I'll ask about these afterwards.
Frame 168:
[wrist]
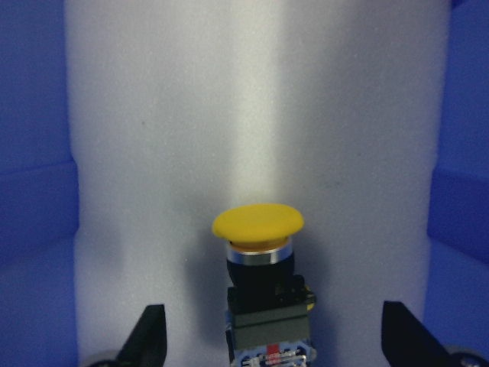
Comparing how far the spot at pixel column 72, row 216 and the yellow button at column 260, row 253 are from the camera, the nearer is the yellow button at column 260, row 253.
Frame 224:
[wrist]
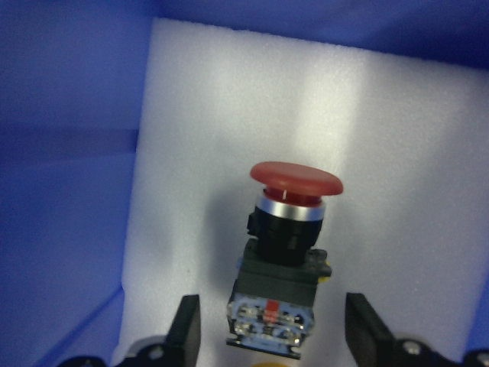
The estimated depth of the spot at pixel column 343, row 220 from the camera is 16.9 cm.
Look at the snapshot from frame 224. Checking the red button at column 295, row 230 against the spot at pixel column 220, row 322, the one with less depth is the red button at column 295, row 230.
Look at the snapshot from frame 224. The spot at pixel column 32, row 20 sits 9.2 cm from the camera.
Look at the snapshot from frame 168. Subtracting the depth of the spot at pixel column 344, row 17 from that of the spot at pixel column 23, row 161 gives -3.1 cm.
